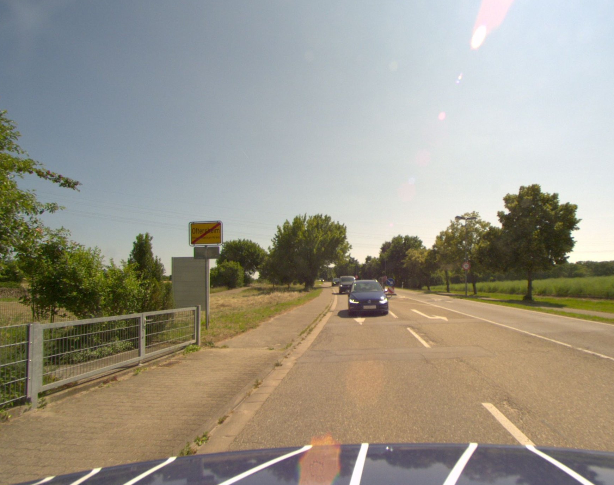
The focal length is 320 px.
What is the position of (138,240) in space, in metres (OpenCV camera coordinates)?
(-3.67, 0.02, 8.10)

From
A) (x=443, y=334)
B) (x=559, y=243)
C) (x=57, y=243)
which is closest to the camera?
(x=57, y=243)

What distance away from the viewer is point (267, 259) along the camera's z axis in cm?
7532

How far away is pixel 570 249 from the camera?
1939 centimetres

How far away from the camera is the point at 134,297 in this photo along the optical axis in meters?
7.36

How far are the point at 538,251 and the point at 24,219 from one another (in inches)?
966

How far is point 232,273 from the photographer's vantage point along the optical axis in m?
73.4

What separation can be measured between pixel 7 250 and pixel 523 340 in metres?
9.43

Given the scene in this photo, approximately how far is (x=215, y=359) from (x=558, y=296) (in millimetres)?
31308

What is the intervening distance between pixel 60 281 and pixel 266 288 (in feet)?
196

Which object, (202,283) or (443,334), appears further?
(202,283)

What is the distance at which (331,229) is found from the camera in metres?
57.4

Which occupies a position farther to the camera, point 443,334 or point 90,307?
point 443,334

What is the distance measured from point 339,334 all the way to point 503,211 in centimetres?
2138

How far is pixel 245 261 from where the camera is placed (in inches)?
3276

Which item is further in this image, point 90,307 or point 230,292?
point 230,292

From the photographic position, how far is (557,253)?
19616 mm

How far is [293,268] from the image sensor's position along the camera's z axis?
57.2 meters

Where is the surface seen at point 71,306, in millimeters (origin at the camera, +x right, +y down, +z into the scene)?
(-4037, 1180, 6407)

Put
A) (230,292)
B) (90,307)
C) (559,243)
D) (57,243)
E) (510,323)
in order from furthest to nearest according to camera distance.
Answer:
(230,292) > (559,243) > (510,323) > (90,307) > (57,243)

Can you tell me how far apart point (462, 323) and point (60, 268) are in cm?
1075

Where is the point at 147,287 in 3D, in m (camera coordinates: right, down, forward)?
(-3.42, 1.06, 7.80)

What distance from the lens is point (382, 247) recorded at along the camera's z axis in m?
72.3
